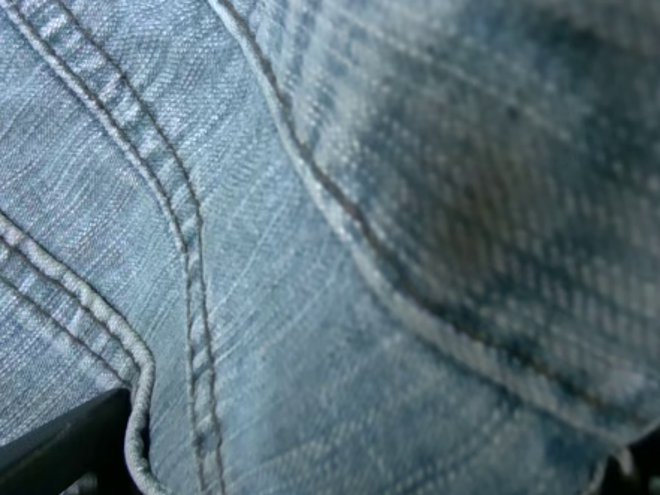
* **farther object (the spot at <17, 3> | the spot at <226, 443>):** The spot at <17, 3>.
* **the spot at <422, 358> depth from viewpoint:** 5.0 inches.
* **Euclidean distance the spot at <17, 3> to the spot at <139, 290>:** 3.9 inches.
* **depth to the spot at <29, 413>:** 5.3 inches.
* **the spot at <63, 14> depth value:** 6.2 inches.
